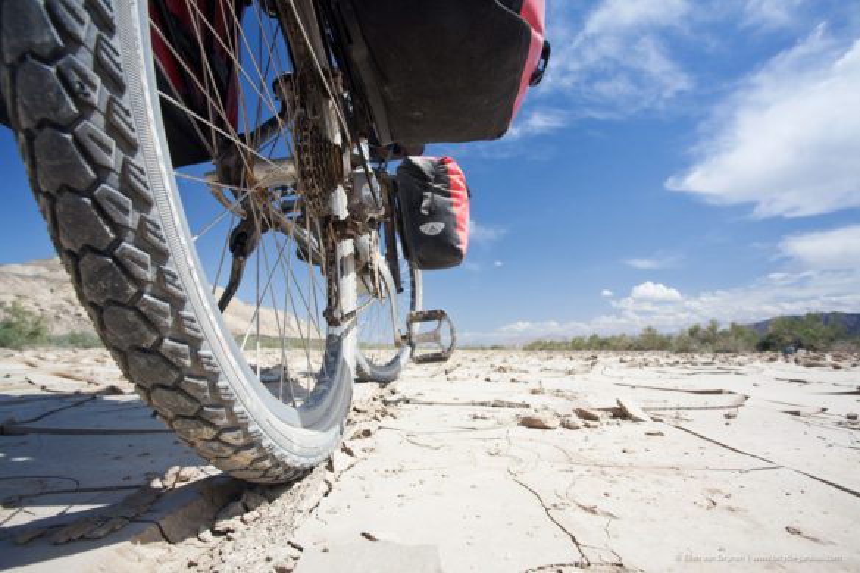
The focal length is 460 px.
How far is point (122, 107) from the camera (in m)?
0.507
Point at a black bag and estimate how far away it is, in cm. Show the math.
Pixel: (434, 212)
Endpoints: (427, 157), (440, 268)
Apparent span = √((440 - 427)² + (268 - 157)²) = 112 px
Real span ≈ 29.0 cm
Distance = focal length · real span / apparent span = 460 · 29.0 / 112 = 119.1 cm
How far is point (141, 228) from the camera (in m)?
0.516
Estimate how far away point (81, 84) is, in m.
0.489
